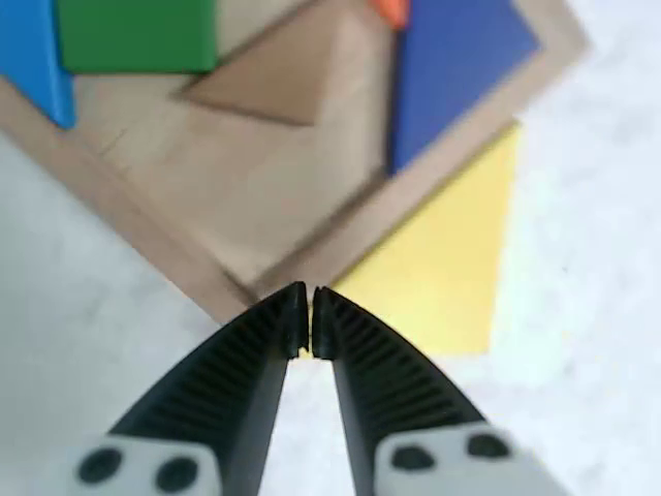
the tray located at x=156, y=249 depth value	5.2 in
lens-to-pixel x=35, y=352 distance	5.6 in
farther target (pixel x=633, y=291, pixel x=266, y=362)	pixel x=633, y=291
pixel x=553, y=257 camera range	5.5 in
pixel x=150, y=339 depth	5.6 in
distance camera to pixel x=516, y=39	4.8 in
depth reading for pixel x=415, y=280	5.4 in
